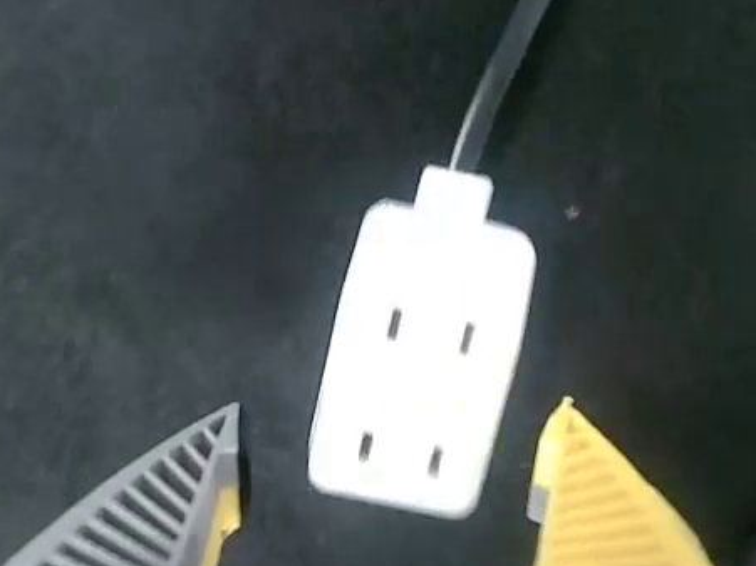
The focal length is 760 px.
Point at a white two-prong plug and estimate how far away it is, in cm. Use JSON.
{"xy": [433, 303], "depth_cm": 12.4}
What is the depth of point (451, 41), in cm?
12.8
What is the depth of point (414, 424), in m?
0.128
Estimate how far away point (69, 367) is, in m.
0.146
